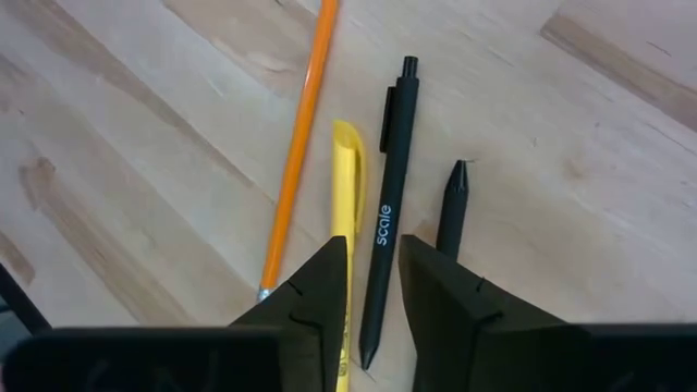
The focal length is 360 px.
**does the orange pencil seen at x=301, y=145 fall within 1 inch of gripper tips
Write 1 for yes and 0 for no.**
0

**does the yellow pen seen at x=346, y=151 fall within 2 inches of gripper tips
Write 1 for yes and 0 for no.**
0

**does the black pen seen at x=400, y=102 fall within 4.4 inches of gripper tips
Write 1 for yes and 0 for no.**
1

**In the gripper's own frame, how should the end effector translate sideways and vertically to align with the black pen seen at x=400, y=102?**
right 0.5 inches, up 1.5 inches

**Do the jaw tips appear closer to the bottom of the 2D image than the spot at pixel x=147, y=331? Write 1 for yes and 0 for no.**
0

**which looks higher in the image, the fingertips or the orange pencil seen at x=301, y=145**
the orange pencil seen at x=301, y=145

